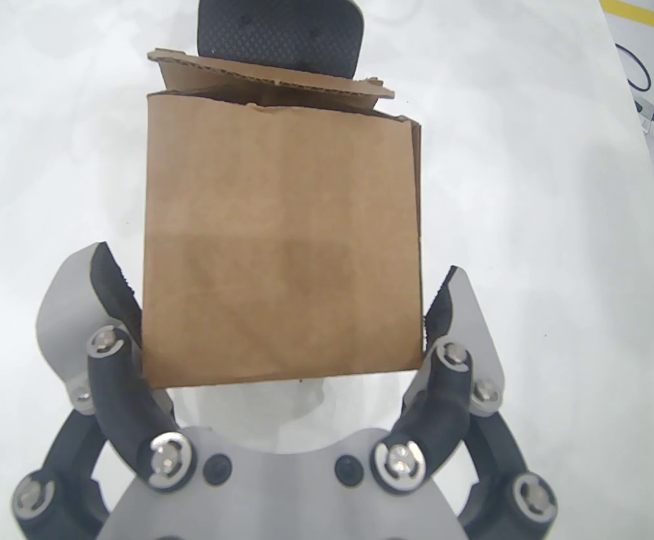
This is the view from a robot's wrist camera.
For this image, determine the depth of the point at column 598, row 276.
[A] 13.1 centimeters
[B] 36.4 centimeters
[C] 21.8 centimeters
C
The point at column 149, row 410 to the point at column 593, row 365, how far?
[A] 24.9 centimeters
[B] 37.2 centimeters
A
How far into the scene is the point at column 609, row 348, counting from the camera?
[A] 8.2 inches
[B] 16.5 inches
A
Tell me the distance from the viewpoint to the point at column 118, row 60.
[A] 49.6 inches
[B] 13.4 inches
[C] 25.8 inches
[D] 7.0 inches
D
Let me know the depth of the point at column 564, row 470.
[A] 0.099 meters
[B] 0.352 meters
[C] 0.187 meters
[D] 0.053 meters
C
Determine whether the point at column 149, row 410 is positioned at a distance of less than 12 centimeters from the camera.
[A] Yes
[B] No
A
